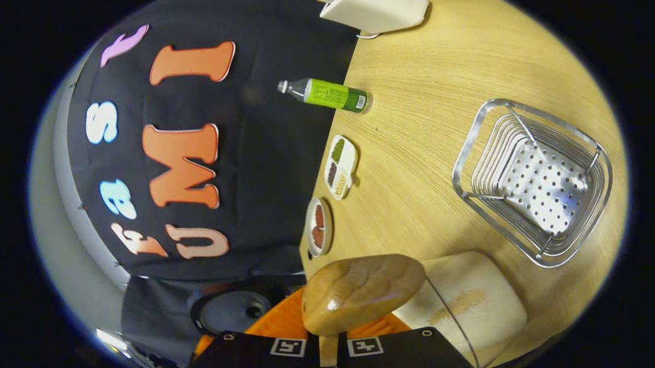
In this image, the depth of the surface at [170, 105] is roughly 48 centimeters.
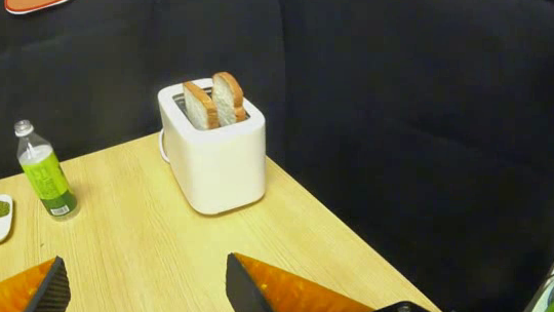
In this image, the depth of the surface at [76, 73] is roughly 60 centimeters.
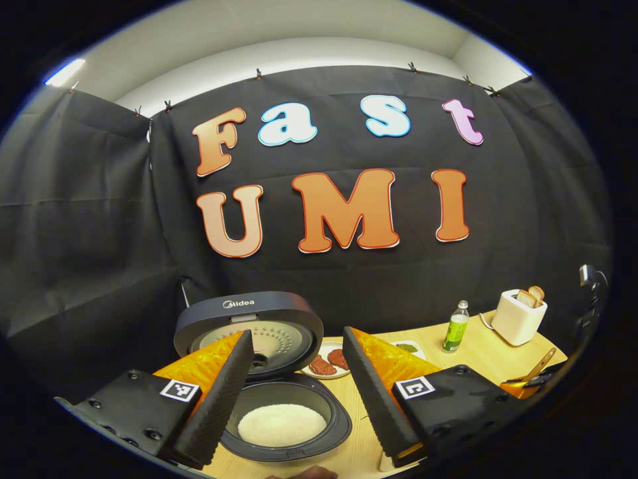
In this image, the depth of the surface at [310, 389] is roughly 30 centimeters.
